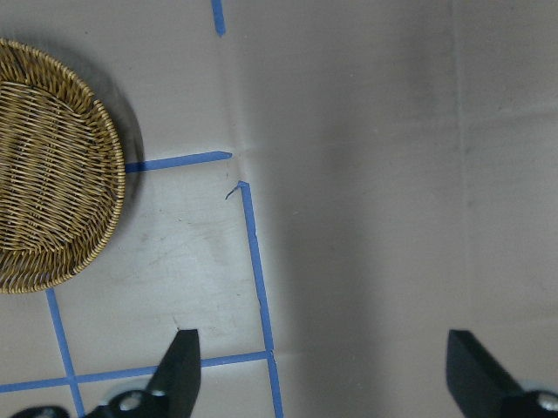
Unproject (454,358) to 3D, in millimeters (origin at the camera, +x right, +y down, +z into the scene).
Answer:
(60, 51, 139)

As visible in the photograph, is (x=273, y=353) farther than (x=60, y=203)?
Yes

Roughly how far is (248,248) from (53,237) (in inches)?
8.27

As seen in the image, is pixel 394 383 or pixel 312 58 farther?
pixel 394 383

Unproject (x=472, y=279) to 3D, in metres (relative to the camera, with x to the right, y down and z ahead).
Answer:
(0.216, 0.078, 0.457)

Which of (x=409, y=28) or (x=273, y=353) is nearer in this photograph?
(x=409, y=28)

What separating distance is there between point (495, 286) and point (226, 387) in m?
0.331

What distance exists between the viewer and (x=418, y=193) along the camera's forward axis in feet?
1.444

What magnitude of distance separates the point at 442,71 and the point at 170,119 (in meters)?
0.287

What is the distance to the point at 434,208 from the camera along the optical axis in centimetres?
44.3

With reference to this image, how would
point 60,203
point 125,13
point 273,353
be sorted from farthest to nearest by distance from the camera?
point 273,353 > point 60,203 > point 125,13

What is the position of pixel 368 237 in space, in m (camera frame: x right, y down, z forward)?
(0.096, 0.030, 0.448)

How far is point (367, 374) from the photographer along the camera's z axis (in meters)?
0.475

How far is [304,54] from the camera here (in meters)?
0.415

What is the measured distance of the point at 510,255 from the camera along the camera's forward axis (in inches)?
17.85

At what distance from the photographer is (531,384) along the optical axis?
1.578 feet

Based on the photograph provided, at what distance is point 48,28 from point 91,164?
14.1 centimetres

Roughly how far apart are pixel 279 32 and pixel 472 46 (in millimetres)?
200

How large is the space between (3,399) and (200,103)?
0.416 meters

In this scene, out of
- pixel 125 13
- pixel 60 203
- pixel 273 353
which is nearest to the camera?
pixel 125 13

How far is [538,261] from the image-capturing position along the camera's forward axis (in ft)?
1.493

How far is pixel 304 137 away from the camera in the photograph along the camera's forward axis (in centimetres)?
42.9

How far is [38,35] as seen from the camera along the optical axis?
40.7cm
